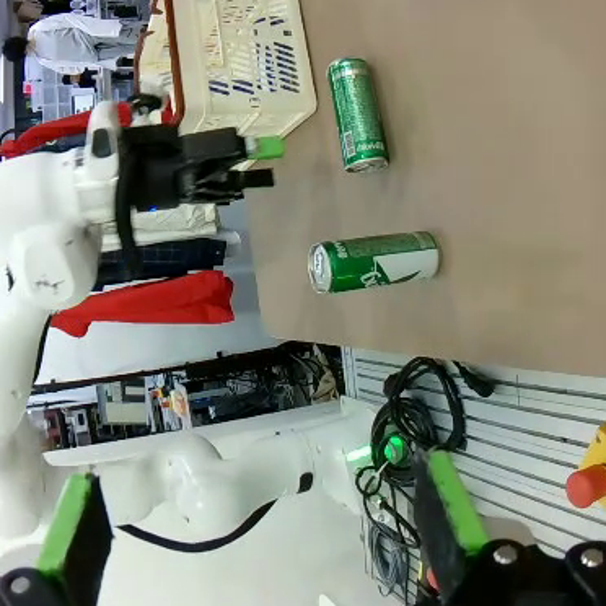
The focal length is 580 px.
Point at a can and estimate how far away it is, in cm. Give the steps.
Position in the image: (383, 259)
Endpoints: (308, 270), (439, 253)
Apparent size = sqrt((439 - 308)^2 + (270 - 253)^2) = 132 px
Actual size: about 14.0 cm
Distance from the camera = focal length * actual size / apparent size = 580 * 14.0 / 132 = 61.5 cm
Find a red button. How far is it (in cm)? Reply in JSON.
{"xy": [590, 483], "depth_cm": 47.5}
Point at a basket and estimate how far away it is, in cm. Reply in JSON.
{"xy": [225, 39], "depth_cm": 77.6}
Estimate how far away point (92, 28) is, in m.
4.243
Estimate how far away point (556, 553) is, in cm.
63.8
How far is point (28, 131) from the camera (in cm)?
205.5
